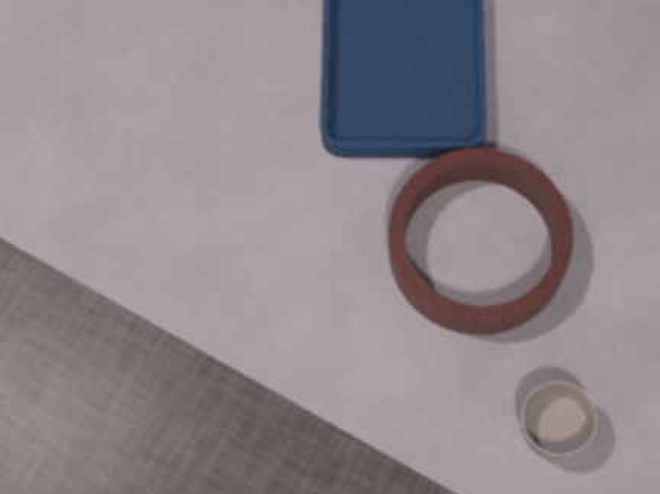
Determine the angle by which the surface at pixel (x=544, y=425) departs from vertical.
90°.
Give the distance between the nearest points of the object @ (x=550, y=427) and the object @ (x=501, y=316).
4 centimeters.
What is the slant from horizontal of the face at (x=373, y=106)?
0°.
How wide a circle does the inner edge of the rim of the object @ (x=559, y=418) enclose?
3 centimeters.
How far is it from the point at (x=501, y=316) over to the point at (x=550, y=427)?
6 centimeters.
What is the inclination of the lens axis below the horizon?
70°.
